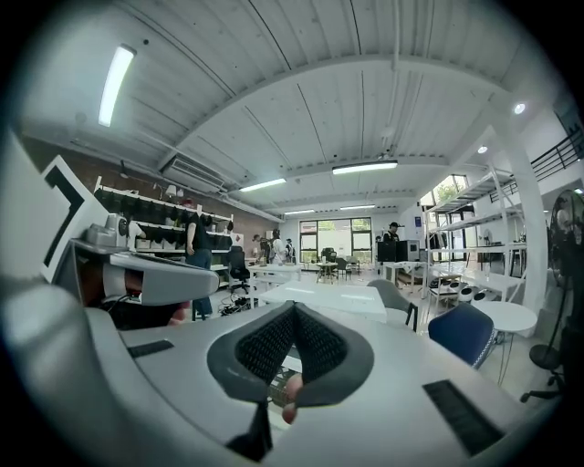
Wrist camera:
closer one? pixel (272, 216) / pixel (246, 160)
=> pixel (246, 160)
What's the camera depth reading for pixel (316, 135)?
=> 1.98 meters
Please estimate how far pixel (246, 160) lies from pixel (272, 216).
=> 2.70 meters
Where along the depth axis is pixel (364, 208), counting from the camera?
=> 4.63 meters
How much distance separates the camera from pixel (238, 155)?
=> 2.42 meters
